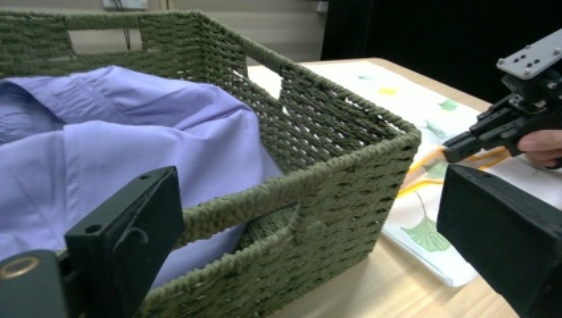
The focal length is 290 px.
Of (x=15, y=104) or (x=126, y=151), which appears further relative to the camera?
(x=15, y=104)

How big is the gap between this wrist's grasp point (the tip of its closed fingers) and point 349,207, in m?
0.076

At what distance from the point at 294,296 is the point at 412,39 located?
4.785 ft

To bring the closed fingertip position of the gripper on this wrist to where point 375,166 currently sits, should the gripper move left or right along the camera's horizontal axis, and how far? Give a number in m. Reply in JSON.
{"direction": "right", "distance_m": 0.044}

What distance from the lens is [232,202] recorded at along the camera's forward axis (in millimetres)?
116

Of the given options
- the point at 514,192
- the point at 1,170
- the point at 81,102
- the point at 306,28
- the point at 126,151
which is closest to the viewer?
the point at 514,192

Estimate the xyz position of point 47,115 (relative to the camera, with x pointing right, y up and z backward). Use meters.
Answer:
(-0.193, 0.036, -0.235)

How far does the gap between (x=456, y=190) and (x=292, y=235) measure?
9.8 cm

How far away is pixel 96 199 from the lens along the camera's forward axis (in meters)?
0.177

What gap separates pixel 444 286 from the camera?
0.755ft

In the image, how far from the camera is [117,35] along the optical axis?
1.236 m

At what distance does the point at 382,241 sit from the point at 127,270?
0.780 ft

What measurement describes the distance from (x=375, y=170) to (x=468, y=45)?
49.67 inches

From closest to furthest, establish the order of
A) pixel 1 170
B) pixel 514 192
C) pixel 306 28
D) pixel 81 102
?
1. pixel 514 192
2. pixel 1 170
3. pixel 81 102
4. pixel 306 28

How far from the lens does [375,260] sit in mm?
243

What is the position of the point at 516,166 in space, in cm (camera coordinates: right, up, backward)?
(31.5, -0.9, -38.3)

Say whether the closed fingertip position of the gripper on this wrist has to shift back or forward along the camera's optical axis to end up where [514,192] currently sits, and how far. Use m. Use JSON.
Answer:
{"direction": "back", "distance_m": 0.040}

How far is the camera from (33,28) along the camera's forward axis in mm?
327

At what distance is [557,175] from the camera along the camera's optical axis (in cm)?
37.7

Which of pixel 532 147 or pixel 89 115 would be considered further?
pixel 532 147

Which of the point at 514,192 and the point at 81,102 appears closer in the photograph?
the point at 514,192

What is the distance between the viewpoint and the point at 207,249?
0.190m

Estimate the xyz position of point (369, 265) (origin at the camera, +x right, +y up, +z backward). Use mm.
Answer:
(73, -88, -238)

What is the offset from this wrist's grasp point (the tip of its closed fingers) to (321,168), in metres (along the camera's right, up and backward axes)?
(0.009, 0.003, -0.023)

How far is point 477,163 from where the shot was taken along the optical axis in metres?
0.381

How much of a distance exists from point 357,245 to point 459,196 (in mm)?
143

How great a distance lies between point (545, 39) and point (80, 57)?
0.549 m
